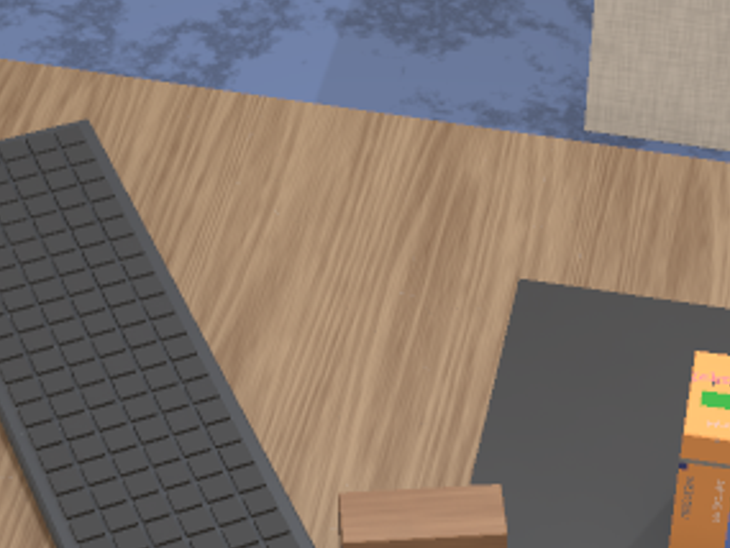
Looking at this photo, what's the depth of the spot at pixel (467, 544) in feet?
=> 4.7
the camera and the block at (421, 544) less than 10 feet apart? Write 1 for yes and 0 for no.
=> 1
Say the depth of the spot at pixel (329, 521). (in feet)
=> 5.0
Estimate the true distance between the spot at pixel (29, 139) and the block at (421, 544). (in feet)
=> 1.5
Quick one: depth of the spot at pixel (270, 357) in feet?
=> 5.3
